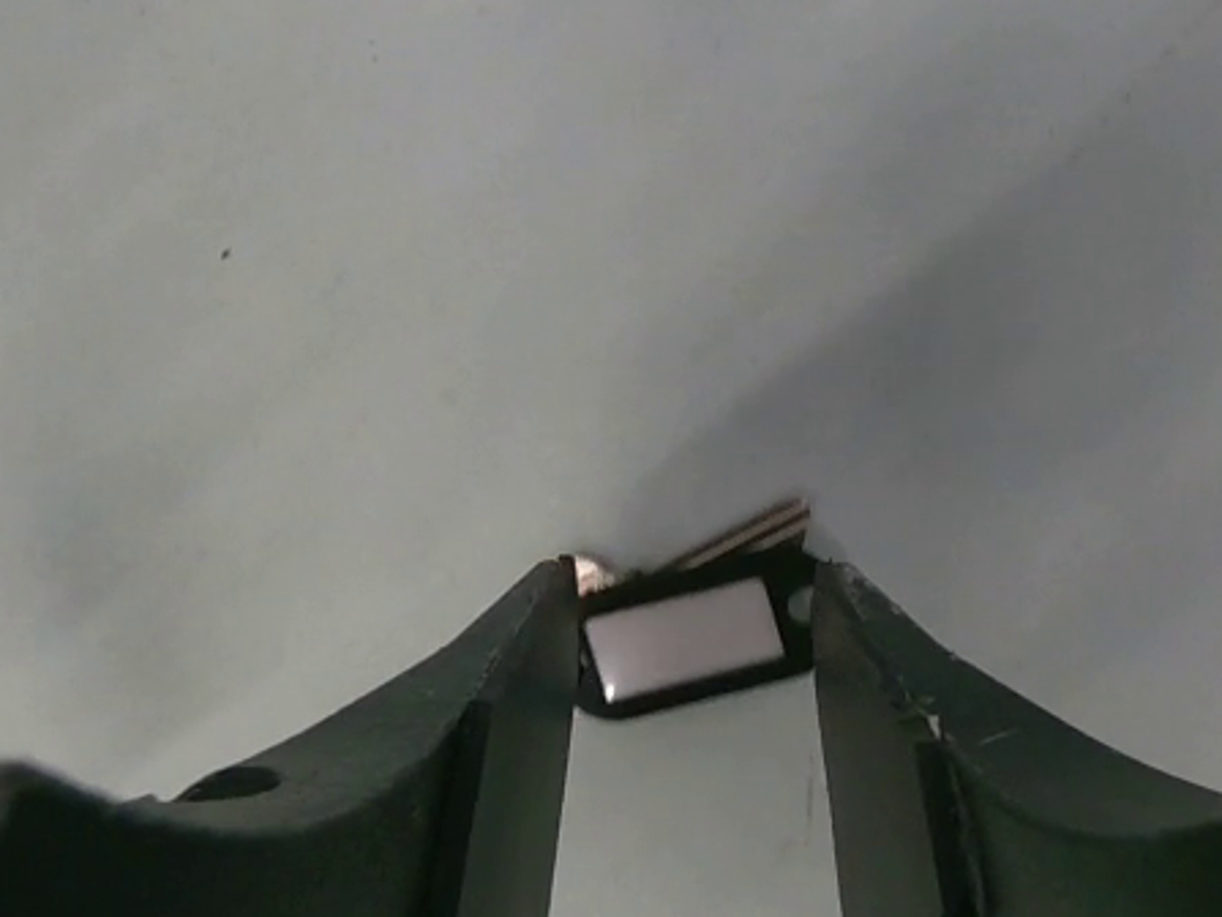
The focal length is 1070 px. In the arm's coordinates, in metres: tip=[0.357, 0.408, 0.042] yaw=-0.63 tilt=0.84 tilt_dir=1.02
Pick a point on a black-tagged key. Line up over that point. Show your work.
Black-tagged key: pixel (691, 642)
Where the gripper would land: (712, 551)
Gap right in the image ≈ -0.003 m
Gap up in the image ≈ -0.016 m
Image right, in the arm's axes = (cos(yaw), sin(yaw)) = (cos(-0.63), sin(-0.63)) = (0.808, -0.589)
Image up, in the arm's axes = (-sin(yaw), cos(yaw)) = (0.589, 0.808)
Move = gap right × image right + gap up × image up = -0.003 × (0.808, -0.589) + (-0.016) × (0.589, 0.808) = (-0.012, -0.011) m
Target = tip + move = (0.357, 0.408) + (-0.012, -0.011) = (0.345, 0.397) m
Distance to move = √((-0.012)² + (-0.011)²) = 0.016 m
Lined up before moving (within 0.02 m)? 0.016 < 0.02, so yes
